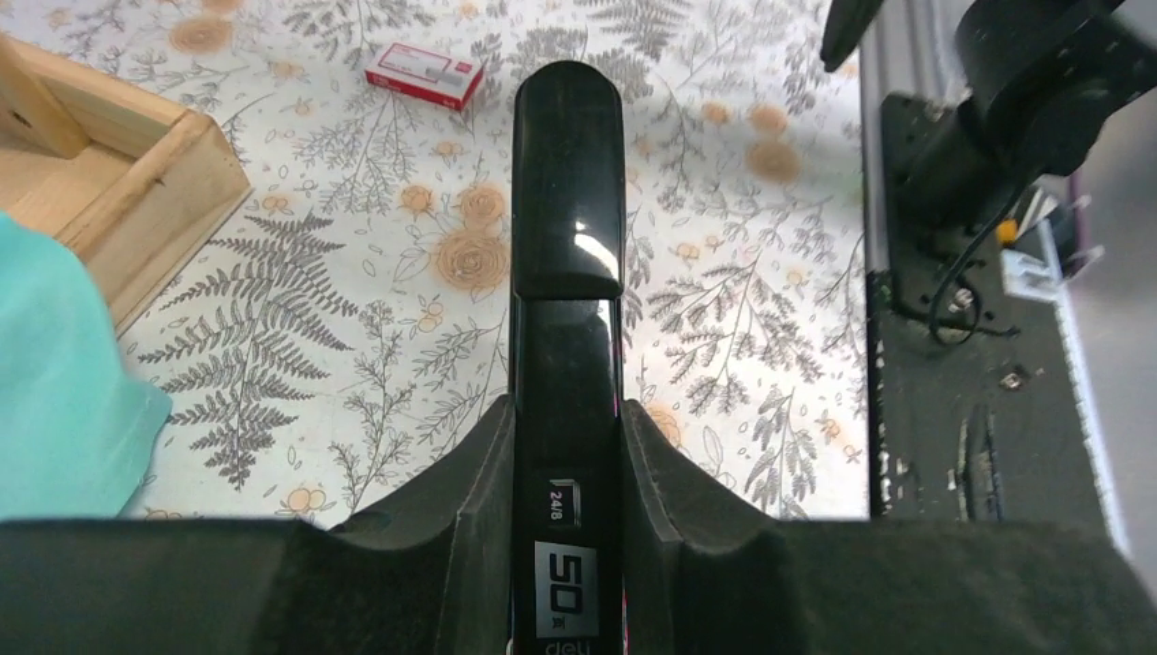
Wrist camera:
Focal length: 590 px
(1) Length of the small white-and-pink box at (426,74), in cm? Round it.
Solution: 7 centimeters
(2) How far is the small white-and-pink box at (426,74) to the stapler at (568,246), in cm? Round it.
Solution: 32 centimeters
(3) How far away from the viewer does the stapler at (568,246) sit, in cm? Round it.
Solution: 13 centimeters
